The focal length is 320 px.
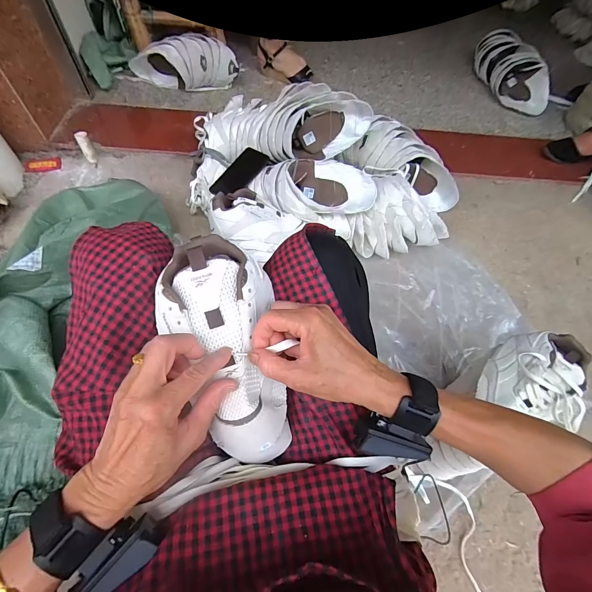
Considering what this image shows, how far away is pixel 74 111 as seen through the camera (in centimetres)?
98.8

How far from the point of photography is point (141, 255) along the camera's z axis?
1.161 feet

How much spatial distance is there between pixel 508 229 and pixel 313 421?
2.874ft

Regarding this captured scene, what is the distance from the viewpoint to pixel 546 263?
0.872m

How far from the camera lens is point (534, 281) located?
2.870 feet

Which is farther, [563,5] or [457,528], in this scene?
[563,5]

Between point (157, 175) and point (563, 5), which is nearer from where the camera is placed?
point (157, 175)

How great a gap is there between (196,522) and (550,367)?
0.577 m

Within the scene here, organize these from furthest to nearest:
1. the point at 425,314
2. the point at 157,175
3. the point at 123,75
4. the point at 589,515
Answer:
the point at 123,75 > the point at 157,175 > the point at 425,314 > the point at 589,515

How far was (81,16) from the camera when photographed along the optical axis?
1039 mm

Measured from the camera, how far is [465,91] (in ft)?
3.976

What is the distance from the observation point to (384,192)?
78.5 cm

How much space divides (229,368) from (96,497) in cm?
14.0

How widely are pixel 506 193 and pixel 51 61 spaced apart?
134.5cm

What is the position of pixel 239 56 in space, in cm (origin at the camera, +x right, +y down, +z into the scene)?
(-21.4, -90.2, 122.2)

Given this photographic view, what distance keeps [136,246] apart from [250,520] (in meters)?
0.296

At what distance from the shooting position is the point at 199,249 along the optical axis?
1.063ft

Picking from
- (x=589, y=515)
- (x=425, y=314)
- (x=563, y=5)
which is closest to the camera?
(x=589, y=515)

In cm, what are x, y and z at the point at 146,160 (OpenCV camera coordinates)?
(-43.1, -39.1, 93.4)

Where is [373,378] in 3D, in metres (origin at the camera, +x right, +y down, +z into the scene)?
(0.068, 0.072, 0.284)

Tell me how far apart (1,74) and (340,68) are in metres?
1.034

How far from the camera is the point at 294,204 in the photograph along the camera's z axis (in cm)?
75.1

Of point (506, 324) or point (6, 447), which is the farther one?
point (506, 324)
